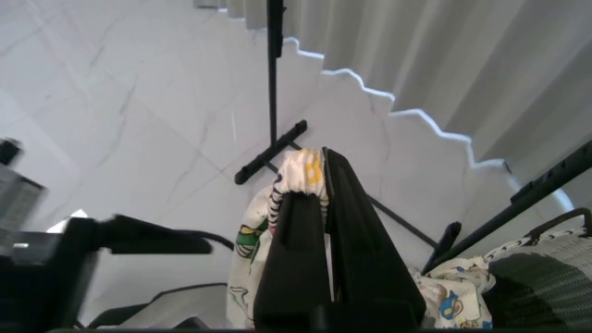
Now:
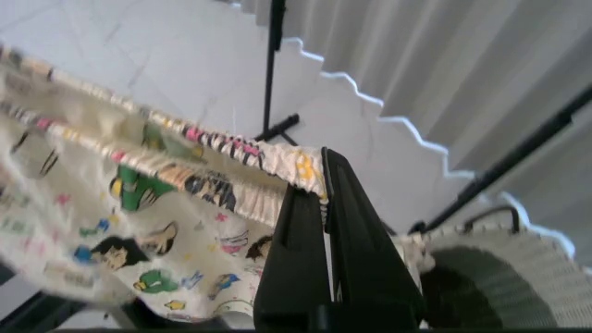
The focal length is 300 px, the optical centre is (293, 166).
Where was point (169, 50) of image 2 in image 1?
[159, 68]
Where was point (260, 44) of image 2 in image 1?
[254, 49]
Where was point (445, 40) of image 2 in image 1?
[459, 21]
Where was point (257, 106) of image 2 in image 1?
[260, 117]
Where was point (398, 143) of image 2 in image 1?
[415, 138]
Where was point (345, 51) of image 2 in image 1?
[346, 45]
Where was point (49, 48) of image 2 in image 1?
[31, 82]
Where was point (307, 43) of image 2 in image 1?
[304, 43]
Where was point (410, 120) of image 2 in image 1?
[425, 112]
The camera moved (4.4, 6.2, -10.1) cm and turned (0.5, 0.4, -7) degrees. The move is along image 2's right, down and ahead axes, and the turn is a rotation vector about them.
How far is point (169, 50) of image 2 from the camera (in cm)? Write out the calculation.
Same point in image 1: (159, 68)
Lens distortion: small
Corrected for the turn = (159, 68) rotated by (-0.5, -0.4, 7) degrees = (170, 55)
Disparity in y = 55 − 50 = 5 px, too small to triangulate
Depth ≈ 158.9 cm
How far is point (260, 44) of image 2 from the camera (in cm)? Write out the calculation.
Same point in image 1: (254, 49)
Lens distortion: small
Corrected for the turn = (254, 49) rotated by (-0.5, -0.4, 7) degrees = (266, 48)
Disparity in x = 266 − 260 = 6 px, too small to triangulate
Depth ≈ 171.7 cm
